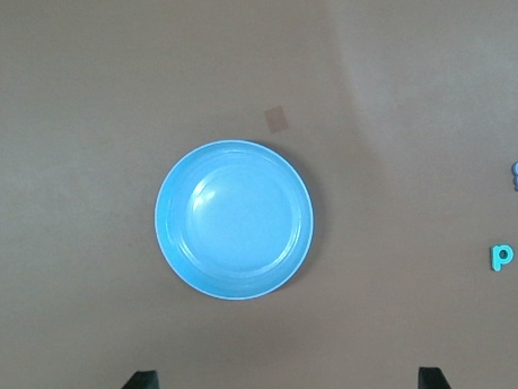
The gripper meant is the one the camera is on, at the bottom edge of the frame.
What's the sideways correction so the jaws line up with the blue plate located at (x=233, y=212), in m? Best guess: 0.099 m to the left.
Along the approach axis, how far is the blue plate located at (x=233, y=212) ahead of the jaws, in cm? Roughly 39.7 cm.
